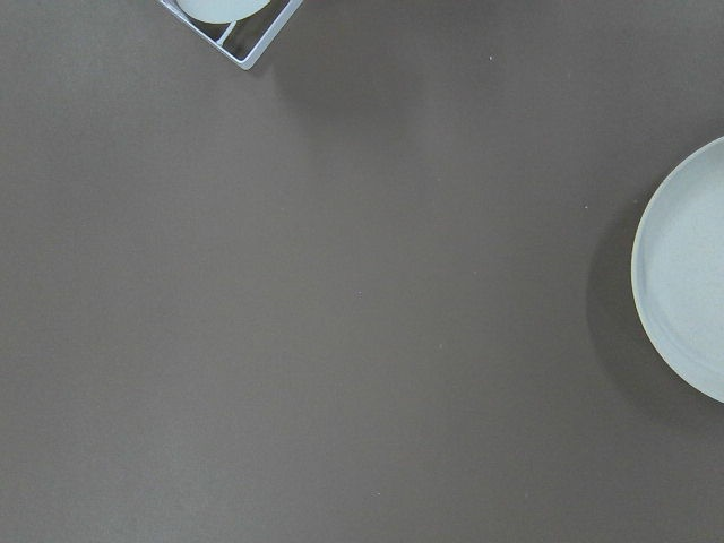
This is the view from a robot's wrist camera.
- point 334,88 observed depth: 40 cm
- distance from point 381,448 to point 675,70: 36 cm
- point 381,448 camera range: 40 cm
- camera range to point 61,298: 42 cm
